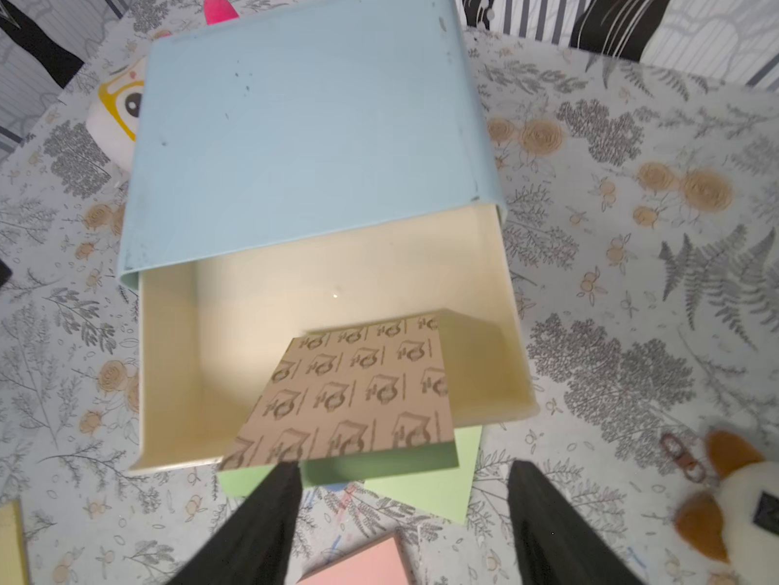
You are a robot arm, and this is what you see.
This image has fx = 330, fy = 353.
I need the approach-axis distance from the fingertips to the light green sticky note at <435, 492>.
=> about 96 mm
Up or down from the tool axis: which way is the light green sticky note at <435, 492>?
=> down
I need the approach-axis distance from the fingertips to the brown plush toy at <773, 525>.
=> about 53 mm
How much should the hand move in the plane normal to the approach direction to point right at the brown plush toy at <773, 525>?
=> right by 213 mm, then down by 109 mm
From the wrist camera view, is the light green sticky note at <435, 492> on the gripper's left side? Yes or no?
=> no
